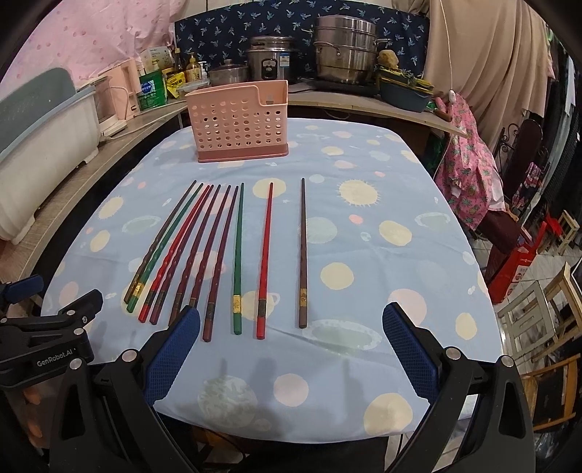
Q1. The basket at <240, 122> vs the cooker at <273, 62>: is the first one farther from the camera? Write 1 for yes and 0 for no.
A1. 0

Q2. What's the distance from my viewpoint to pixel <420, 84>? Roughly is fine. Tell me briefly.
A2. 23 inches, roughly.

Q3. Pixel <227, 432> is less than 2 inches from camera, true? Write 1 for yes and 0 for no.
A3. 0

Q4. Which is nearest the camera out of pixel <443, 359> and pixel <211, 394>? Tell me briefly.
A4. Pixel <443, 359> is closer.

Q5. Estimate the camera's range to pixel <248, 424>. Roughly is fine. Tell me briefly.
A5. That's 5 inches.

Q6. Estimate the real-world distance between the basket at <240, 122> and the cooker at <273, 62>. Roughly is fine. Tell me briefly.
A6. 28 inches

